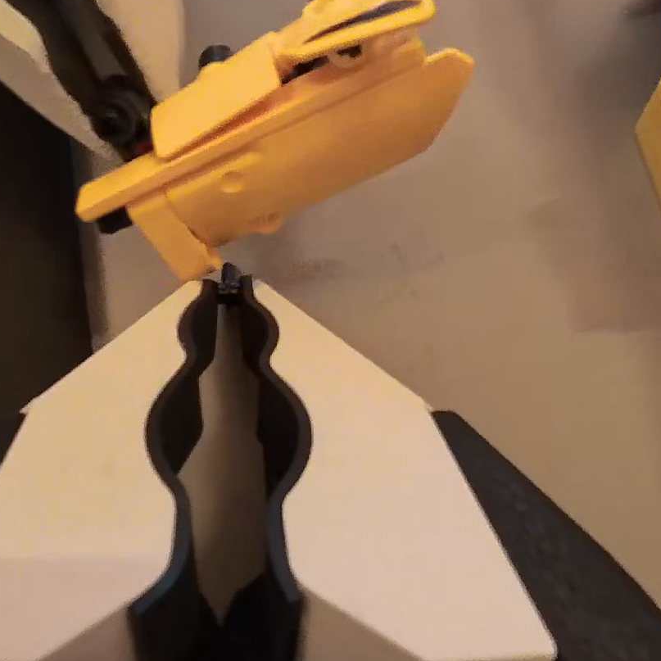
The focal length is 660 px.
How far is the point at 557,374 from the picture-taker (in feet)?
0.469

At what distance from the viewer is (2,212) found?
152 millimetres

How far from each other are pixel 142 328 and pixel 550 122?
0.339ft

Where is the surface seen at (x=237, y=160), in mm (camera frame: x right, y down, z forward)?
(-17, -29, 113)

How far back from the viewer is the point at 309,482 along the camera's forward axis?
0.083 m

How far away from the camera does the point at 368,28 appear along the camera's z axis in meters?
0.098

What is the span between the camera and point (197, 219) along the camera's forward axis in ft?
0.397

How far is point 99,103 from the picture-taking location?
114 mm

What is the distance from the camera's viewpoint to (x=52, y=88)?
0.112 meters

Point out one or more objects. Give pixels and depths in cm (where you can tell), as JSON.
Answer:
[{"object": "sub-assembly", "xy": [301, 131], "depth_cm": 11.2}, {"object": "small black pin", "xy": [229, 275]}]

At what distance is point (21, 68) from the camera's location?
0.363ft

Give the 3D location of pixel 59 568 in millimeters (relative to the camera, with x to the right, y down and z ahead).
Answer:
(-30, 26, 68)
